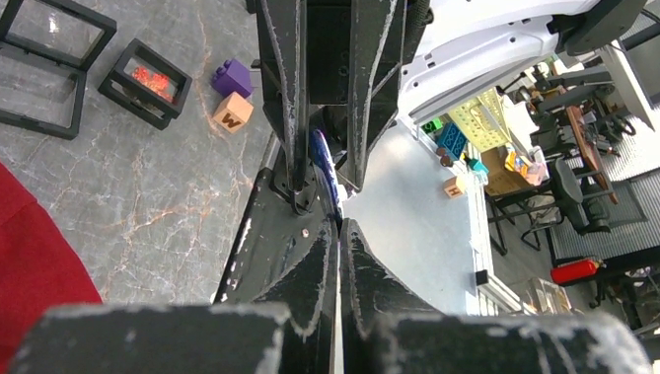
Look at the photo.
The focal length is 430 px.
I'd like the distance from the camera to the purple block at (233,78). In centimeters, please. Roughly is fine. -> around 50 centimeters
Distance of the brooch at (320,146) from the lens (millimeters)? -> around 158 millimeters
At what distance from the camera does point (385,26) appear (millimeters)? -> around 165 millimeters
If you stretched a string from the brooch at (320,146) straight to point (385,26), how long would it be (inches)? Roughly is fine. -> around 2 inches
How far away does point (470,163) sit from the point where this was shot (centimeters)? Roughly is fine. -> around 104 centimeters
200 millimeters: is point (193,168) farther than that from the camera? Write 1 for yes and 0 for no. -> 1
